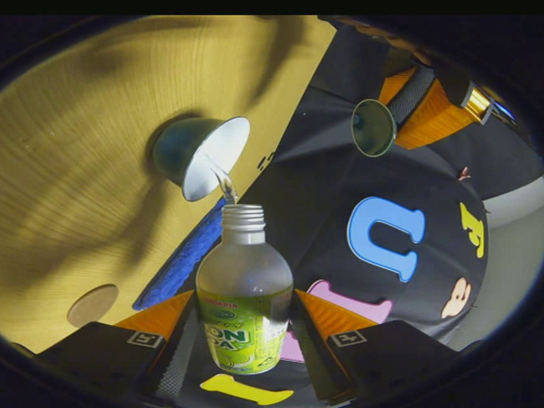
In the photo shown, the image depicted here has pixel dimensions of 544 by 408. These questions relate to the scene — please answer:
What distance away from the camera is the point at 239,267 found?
111 mm

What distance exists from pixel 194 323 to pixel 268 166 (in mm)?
604

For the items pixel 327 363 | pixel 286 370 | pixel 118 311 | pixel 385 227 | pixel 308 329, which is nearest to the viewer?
pixel 327 363

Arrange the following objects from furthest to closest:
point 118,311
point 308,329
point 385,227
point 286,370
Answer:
point 385,227 → point 286,370 → point 118,311 → point 308,329

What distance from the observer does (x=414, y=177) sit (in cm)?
61.3

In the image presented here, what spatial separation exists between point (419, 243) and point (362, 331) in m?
0.637

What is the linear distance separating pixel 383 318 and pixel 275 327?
1.781 ft

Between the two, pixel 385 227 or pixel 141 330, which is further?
pixel 385 227

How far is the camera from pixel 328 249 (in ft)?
1.795

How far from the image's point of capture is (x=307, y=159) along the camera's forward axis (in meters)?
0.641

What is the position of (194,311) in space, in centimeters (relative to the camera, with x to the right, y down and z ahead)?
(-4.8, 7.9, 10.9)

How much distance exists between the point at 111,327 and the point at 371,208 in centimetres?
64.1

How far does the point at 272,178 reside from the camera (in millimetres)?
647

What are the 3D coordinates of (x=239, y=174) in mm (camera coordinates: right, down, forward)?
(-72, -77, 465)

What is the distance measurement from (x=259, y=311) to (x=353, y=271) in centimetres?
49.3

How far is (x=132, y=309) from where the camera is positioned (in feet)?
0.871

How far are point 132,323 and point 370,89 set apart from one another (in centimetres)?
73.1

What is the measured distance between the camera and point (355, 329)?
0.083 metres

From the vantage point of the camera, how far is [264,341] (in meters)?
0.112

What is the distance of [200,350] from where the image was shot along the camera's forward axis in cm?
39.2

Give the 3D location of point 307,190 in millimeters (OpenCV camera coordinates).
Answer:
(108, -46, 621)

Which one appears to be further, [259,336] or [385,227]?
[385,227]

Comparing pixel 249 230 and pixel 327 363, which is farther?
pixel 249 230
